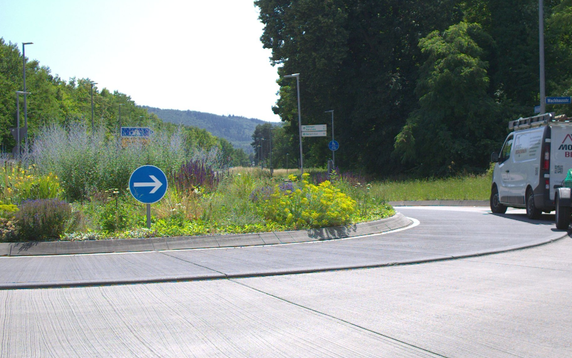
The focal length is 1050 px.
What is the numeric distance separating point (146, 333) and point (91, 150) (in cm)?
1065

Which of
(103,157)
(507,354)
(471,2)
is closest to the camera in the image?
(507,354)

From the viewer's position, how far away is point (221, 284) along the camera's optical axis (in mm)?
11765

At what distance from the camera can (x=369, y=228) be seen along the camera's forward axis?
17530mm

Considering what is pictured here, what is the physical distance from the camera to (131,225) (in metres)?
16.5

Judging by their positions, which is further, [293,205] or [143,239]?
[293,205]

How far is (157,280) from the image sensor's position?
38.7ft

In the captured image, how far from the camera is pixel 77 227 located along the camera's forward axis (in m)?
15.1

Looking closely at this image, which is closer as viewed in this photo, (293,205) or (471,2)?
(293,205)

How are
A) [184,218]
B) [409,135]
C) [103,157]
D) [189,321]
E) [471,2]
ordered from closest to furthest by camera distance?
1. [189,321]
2. [184,218]
3. [103,157]
4. [409,135]
5. [471,2]

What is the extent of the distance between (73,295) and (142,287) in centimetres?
86

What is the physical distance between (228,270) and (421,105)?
166 feet

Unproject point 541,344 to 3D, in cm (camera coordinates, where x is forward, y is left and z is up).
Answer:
(834, -202, -130)

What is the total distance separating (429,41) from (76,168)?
129 feet

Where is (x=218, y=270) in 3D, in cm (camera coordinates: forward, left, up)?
(1269, 82, -110)

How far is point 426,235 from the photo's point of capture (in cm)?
1751

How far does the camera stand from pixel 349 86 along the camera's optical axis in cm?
6943

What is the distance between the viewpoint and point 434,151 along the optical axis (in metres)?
55.2

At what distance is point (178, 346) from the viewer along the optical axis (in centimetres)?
831

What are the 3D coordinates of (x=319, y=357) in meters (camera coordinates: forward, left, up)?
(7.89, -0.25, -1.33)

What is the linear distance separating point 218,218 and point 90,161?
330cm

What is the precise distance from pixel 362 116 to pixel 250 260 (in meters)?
50.7

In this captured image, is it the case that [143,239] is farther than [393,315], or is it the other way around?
[143,239]
